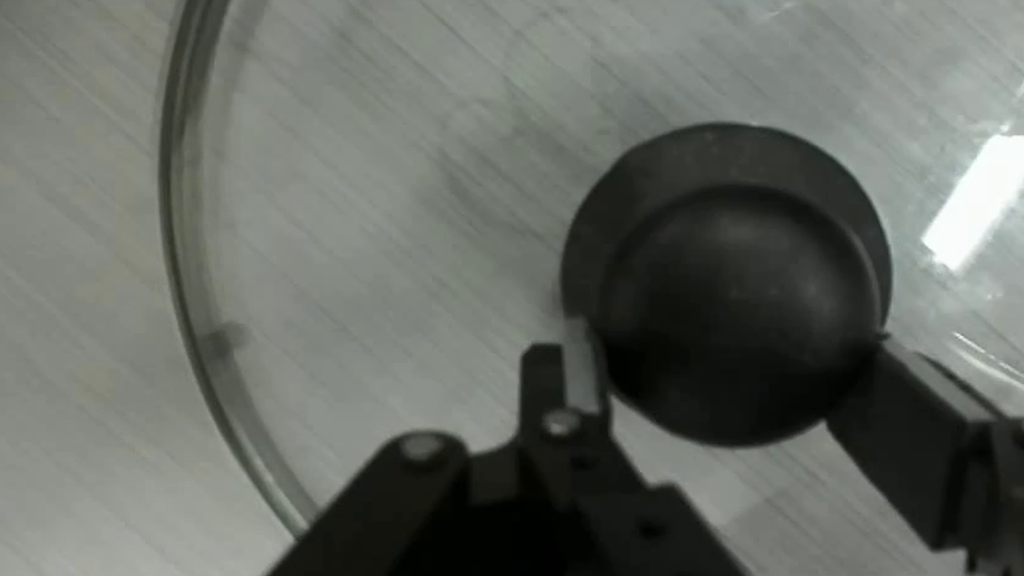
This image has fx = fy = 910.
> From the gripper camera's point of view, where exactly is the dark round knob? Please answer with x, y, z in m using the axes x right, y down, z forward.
[0.030, -0.003, 0.157]
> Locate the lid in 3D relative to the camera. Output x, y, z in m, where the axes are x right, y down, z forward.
[0.095, -0.055, 0.187]
